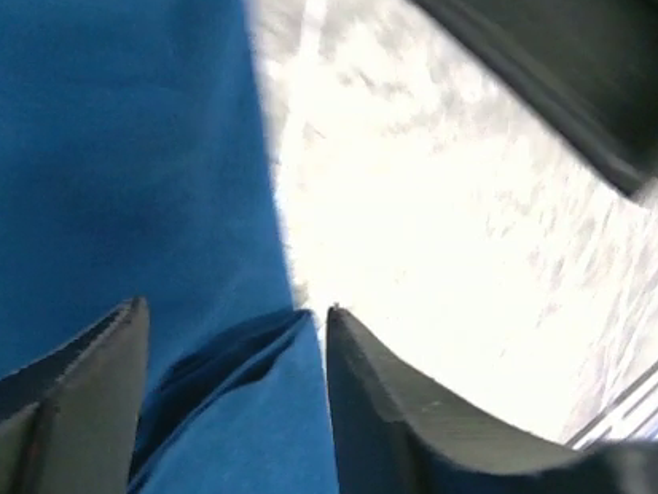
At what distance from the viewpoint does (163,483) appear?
0.234 m

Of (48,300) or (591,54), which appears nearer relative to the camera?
(591,54)

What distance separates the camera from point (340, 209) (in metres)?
0.279

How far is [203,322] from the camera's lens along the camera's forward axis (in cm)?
23.2

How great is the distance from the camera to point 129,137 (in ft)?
0.642

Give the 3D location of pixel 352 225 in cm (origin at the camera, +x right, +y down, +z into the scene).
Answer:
(1.0, -1.0, 28.6)

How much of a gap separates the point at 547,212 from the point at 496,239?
53mm

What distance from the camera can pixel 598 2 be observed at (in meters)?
0.099

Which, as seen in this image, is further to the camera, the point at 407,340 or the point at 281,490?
the point at 407,340

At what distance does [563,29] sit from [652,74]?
15 mm

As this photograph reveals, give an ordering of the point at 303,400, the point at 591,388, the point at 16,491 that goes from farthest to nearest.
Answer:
1. the point at 591,388
2. the point at 303,400
3. the point at 16,491

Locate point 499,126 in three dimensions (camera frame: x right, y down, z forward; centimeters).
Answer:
(9.0, -6.5, 34.6)

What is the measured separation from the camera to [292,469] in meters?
0.282

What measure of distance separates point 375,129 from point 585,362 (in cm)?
29.5

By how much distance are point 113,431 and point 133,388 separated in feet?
0.051

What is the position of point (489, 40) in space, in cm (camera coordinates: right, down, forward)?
(2.6, -3.4, 10.5)

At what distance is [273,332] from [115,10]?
5.20 inches

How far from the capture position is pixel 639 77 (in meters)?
0.098

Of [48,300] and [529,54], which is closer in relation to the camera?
[529,54]

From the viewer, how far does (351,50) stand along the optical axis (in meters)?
0.264

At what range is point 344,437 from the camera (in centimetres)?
11.2

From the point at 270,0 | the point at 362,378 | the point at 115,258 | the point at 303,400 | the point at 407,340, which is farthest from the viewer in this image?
the point at 407,340

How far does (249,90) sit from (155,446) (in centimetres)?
13.4
